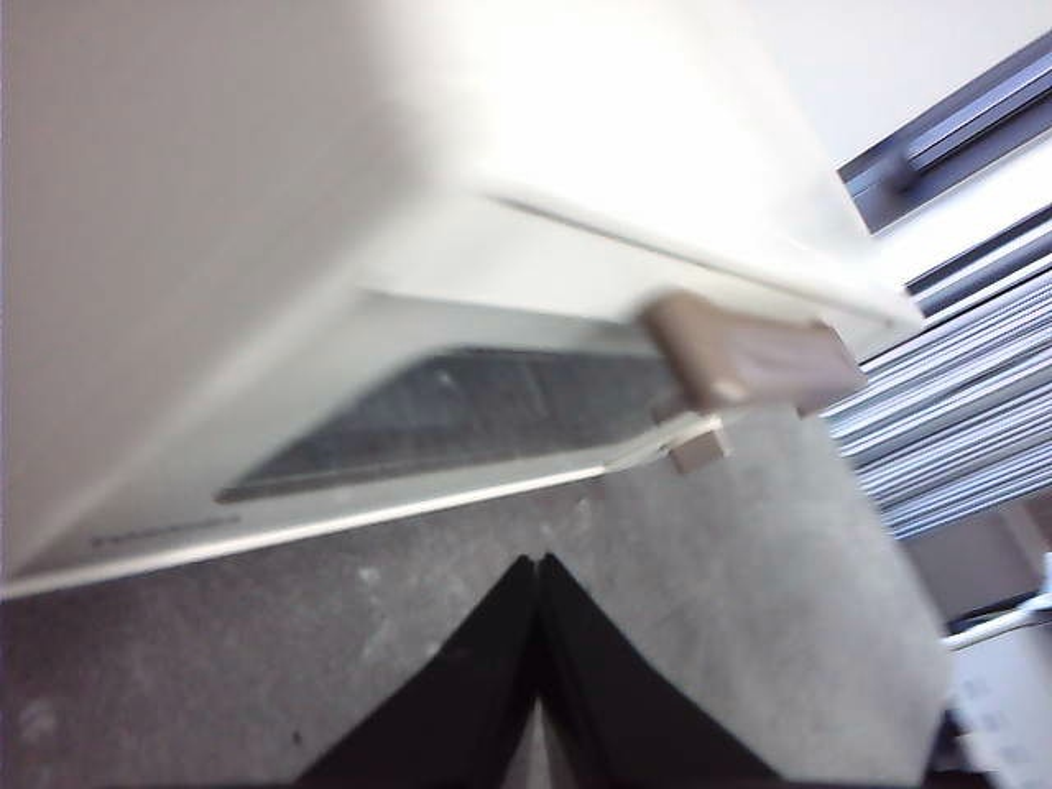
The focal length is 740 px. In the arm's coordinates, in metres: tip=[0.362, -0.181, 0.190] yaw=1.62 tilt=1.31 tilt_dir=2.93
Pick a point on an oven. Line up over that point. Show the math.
Oven: at (329, 165)
Spot straight below the gripper: below the picture
Offset right in the picture ≈ -0.063 m
Offset up in the picture ≈ 0.019 m
Picture right, in the arm's axes = (cos(yaw), sin(yaw)) = (cos(1.62), sin(1.62)) = (-0.049, 0.999)
Picture up, in the arm's axes = (-sin(yaw), cos(yaw)) = (-0.999, -0.049)
Move = offset right × picture right + offset up × picture up = -0.063 × (-0.049, 0.999) + 0.019 × (-0.999, -0.049) = (-0.016, -0.064) m
Goal = tip + move = (0.362, -0.181) + (-0.016, -0.064) = (0.346, -0.245) m
Length of the move = √((-0.016)² + (-0.064)²) = 0.066 m
Lined up before the move (within 0.02 m)? 0.066 ≥ 0.02, so no
